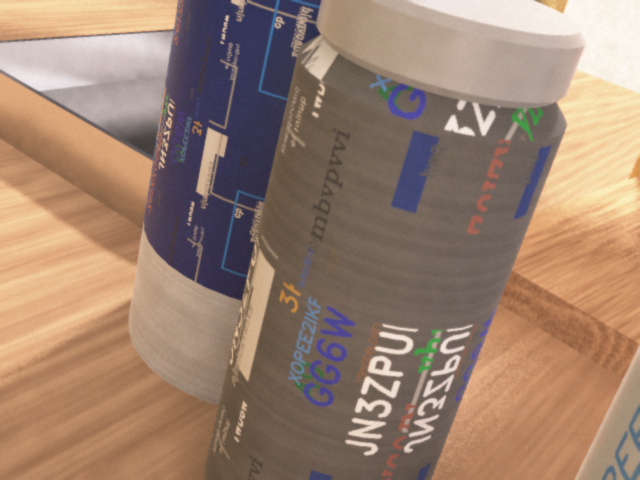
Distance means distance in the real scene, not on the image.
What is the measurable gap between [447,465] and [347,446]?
0.287 feet

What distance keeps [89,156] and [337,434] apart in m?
0.221

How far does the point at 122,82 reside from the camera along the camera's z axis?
50.9cm

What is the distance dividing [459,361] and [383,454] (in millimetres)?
28

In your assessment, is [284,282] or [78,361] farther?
[78,361]

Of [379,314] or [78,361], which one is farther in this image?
[78,361]

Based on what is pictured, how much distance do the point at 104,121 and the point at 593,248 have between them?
25.7 centimetres

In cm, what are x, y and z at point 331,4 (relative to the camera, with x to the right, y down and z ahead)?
(0.2, -4.7, 17.2)

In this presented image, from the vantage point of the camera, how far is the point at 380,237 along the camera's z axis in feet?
0.568

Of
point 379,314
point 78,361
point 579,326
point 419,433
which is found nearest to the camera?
point 379,314

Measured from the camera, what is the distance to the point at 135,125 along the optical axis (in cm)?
45.5

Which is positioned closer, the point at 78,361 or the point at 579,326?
the point at 78,361

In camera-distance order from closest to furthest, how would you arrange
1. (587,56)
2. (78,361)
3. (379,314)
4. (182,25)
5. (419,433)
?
1. (379,314)
2. (419,433)
3. (182,25)
4. (78,361)
5. (587,56)

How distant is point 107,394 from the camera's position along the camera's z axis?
0.871 feet

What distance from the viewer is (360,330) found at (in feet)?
0.600

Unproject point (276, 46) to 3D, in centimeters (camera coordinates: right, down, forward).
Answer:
(-1.1, -5.0, 22.2)

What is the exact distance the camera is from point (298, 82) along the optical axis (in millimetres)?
180

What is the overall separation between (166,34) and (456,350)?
385mm

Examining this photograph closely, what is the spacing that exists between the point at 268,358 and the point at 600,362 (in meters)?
0.202

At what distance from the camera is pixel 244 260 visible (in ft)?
0.819

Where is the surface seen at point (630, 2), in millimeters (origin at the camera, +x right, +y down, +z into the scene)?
(1694, -1296, 4665)

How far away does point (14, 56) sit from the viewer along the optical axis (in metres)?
0.444

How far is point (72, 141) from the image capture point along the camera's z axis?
0.377 meters
